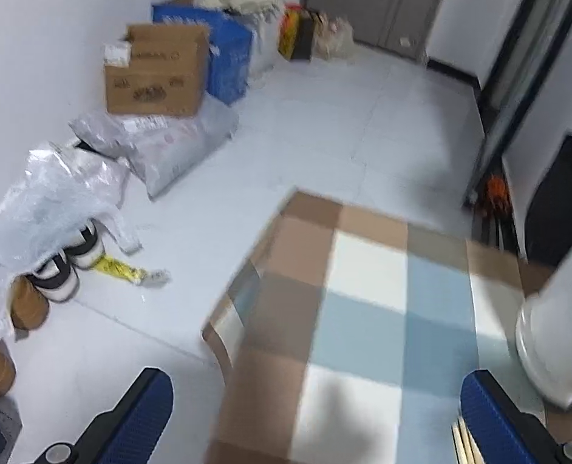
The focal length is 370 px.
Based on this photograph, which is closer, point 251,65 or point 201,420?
point 201,420

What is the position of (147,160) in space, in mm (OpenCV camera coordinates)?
(-339, -181, 867)

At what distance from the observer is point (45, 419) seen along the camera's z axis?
19.97 inches

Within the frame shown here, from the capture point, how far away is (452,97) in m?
1.85

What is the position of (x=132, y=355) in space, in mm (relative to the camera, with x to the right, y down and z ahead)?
(-292, 222, 632)

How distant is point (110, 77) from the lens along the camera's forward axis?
2.832ft

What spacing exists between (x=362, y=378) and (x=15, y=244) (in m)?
0.68

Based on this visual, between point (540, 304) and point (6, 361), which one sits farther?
point (6, 361)

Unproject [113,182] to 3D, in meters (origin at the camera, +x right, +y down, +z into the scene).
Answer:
(-0.439, -0.133, 0.877)

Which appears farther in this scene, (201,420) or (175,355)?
(175,355)

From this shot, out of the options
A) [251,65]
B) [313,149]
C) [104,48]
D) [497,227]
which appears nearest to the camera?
[104,48]

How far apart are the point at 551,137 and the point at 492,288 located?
92.6 cm

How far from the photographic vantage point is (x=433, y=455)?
0.19 m

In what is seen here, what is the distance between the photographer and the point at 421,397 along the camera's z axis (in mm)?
218

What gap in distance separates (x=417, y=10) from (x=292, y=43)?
3.076 feet

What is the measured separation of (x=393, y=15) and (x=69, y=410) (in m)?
2.49

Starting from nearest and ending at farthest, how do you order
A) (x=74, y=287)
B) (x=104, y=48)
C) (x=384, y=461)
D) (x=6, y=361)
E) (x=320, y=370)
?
(x=384, y=461)
(x=320, y=370)
(x=6, y=361)
(x=74, y=287)
(x=104, y=48)

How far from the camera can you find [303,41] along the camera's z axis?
5.508ft

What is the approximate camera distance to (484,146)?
1.42 m

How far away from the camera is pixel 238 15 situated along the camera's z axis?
3.810ft

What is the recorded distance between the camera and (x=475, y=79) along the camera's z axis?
6.743 ft

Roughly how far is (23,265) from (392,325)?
63.7 centimetres

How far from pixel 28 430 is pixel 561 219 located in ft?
3.21
